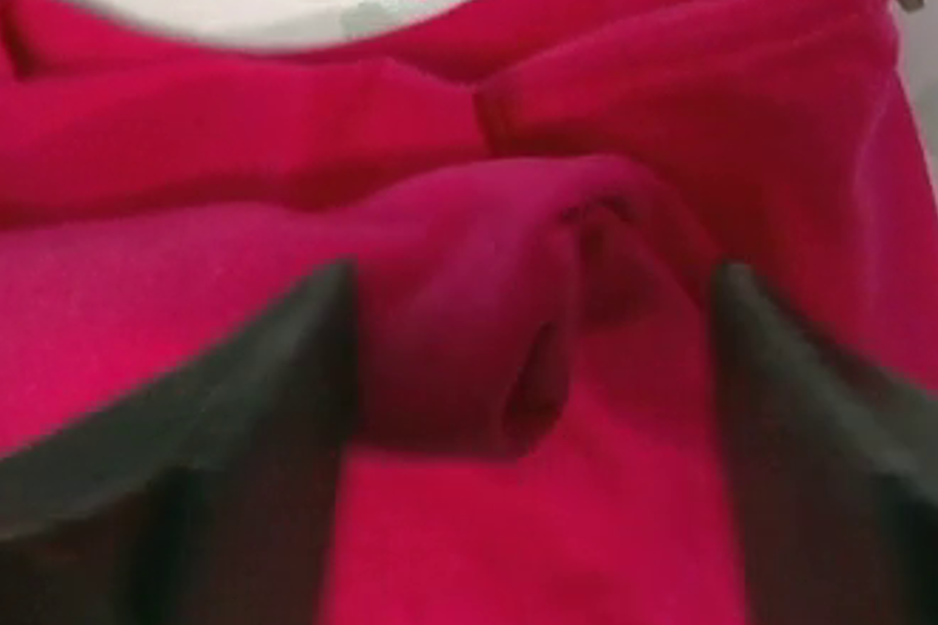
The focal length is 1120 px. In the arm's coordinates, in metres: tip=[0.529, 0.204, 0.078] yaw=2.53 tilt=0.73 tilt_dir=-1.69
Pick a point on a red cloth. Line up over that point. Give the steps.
Red cloth: at (58, 197)
Spot straight below the gripper: (529, 291)
Error right in the picture ≈ -0.123 m
Error up in the picture ≈ -0.012 m (measured in the arm's xy plane; from this camera angle, the point appears above the landing spot)
Picture right, in the arm's axes = (cos(yaw), sin(yaw)) = (cos(2.53), sin(2.53)) = (-0.819, 0.574)
Picture up, in the arm's axes = (-sin(yaw), cos(yaw)) = (-0.574, -0.819)
Move = error right * picture right + error up * picture up = -0.123 * (-0.819, 0.574) + (-0.012) * (-0.574, -0.819) = (0.108, -0.061) m
Target = tip + move = (0.529, 0.204) + (0.108, -0.061) = (0.637, 0.143) m
Length of the move = sqrt(0.108^2 + (-0.061)^2) = 0.124 m
Lined up before moving (within 0.02 m)? 0.124 >= 0.02, so no
